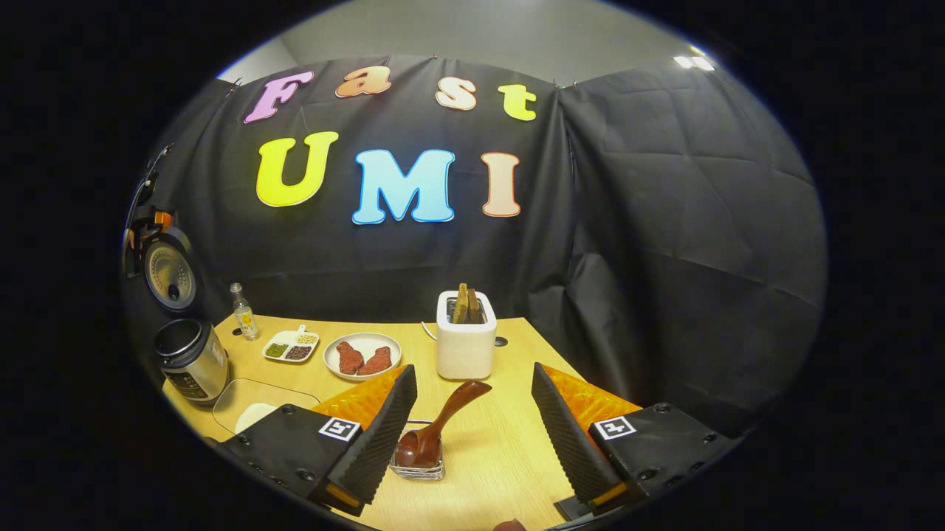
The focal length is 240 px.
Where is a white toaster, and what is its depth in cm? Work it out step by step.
Location: (465, 344)
Opposite edges: (437, 331), (495, 333)
Size in pixels = √((495 - 437)² + (333 - 331)²) = 58 px
True size ≈ 11.3 cm
Distance = focal length × true size / size in pixels = 240 × 11.3 / 58 = 46.8 cm
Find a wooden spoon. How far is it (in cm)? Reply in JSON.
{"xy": [461, 397], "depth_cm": 23.0}
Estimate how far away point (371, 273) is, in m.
0.821
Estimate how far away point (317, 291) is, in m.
0.762
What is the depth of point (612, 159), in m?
0.705
